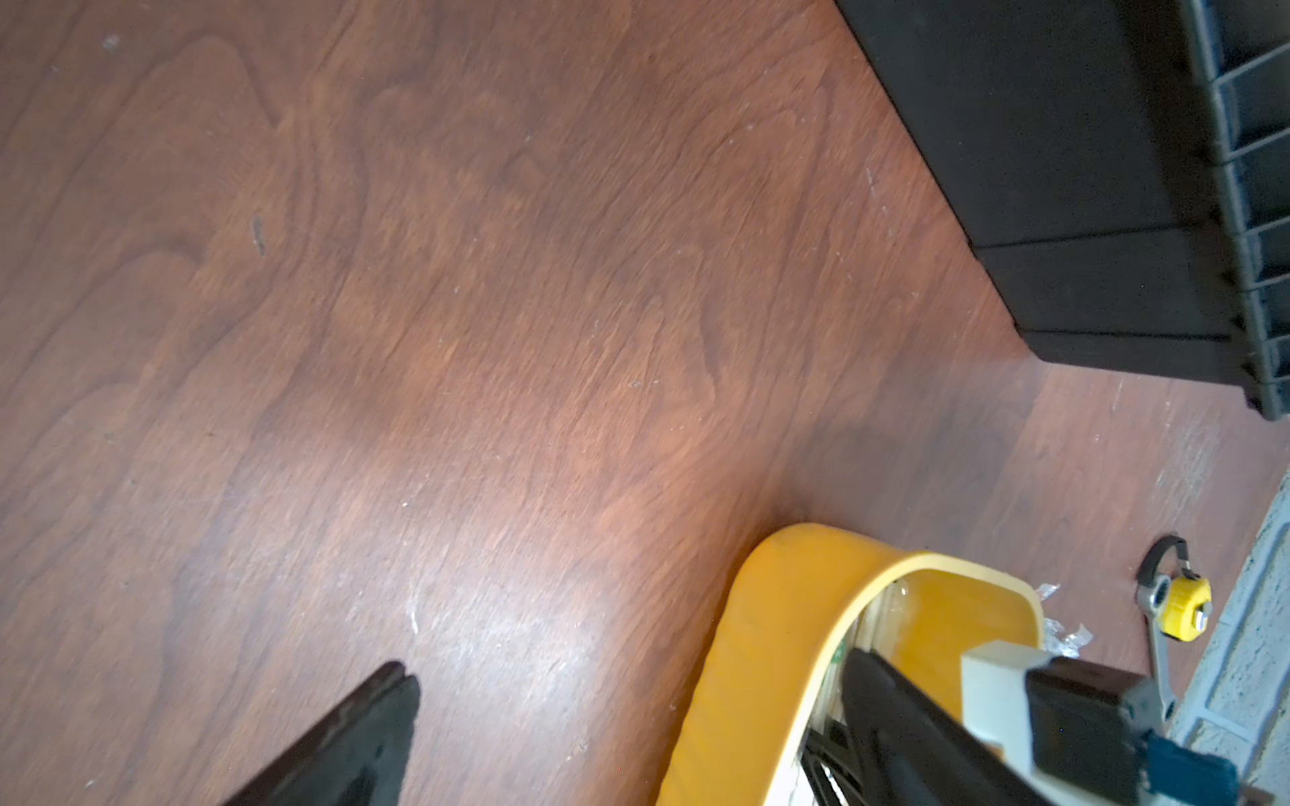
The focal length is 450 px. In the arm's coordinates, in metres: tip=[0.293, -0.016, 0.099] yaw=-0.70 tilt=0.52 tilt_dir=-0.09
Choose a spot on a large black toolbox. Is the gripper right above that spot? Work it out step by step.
Large black toolbox: at (1095, 119)
Going straight down, the gripper lands at: (542, 514)
Gap right in the picture ≈ 0.185 m
Gap up in the picture ≈ 0.133 m
Picture right, in the arm's axes = (cos(yaw), sin(yaw)) = (cos(-0.70), sin(-0.70)) = (0.765, -0.644)
Picture up, in the arm's axes = (-sin(yaw), cos(yaw)) = (0.644, 0.765)
Move = gap right × picture right + gap up × picture up = 0.185 × (0.765, -0.644) + 0.133 × (0.644, 0.765) = (0.227, -0.017) m
New position = tip + move = (0.293, -0.016) + (0.227, -0.017) = (0.520, -0.033) m
Distance to move = √(0.227² + (-0.017)²) = 0.228 m
Lined up (within 0.02 m)? 0.228 ≥ 0.02, so no
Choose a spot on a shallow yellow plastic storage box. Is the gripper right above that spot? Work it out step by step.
Shallow yellow plastic storage box: at (817, 572)
Going straight down, the gripper lands at: (542, 514)
Gap right in the picture ≈ 0.099 m
Gap up in the picture ≈ -0.024 m
Picture right, in the arm's axes = (cos(yaw), sin(yaw)) = (cos(-0.70), sin(-0.70)) = (0.765, -0.644)
Picture up, in the arm's axes = (-sin(yaw), cos(yaw)) = (0.644, 0.765)
Move = gap right × picture right + gap up × picture up = 0.099 × (0.765, -0.644) + (-0.024) × (0.644, 0.765) = (0.060, -0.082) m
New position = tip + move = (0.293, -0.016) + (0.060, -0.082) = (0.353, -0.098) m
Distance to move = √(0.060² + (-0.082)²) = 0.102 m
Lined up (within 0.02 m)? 0.102 ≥ 0.02, so no
